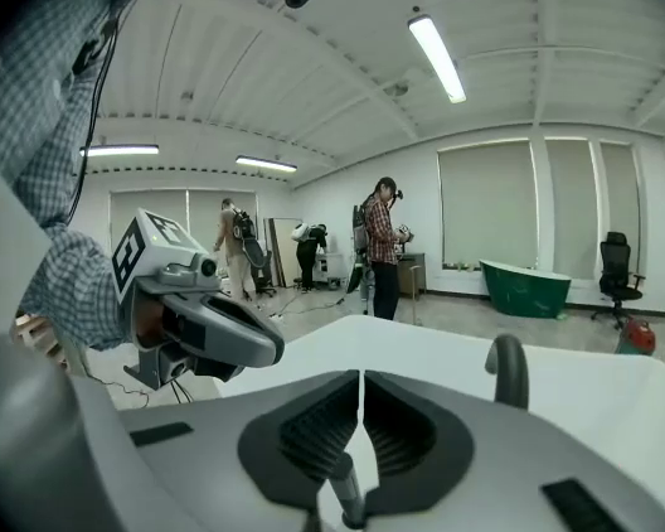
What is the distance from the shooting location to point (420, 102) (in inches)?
87.15

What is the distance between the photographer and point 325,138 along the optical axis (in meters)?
3.426

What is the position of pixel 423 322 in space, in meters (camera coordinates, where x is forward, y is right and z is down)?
(2.292, 1.214, 0.755)

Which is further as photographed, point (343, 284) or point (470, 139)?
point (343, 284)

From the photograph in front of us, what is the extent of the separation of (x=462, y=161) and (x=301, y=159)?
11.464 ft

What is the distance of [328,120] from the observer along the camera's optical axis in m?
2.839

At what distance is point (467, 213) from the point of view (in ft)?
9.225

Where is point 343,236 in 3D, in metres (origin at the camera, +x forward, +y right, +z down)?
(4.695, 0.259, -0.740)

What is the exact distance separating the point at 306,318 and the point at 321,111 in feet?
10.628

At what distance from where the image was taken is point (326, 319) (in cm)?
266.6

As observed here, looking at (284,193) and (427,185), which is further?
(284,193)

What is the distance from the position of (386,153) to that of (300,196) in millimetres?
2831

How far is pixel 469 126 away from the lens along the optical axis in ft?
7.596

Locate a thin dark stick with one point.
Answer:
[345,491]

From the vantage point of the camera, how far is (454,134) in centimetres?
266.3

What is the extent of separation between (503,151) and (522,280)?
7.360ft

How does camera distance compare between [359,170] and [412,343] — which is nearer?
[412,343]

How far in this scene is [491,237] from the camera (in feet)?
8.475
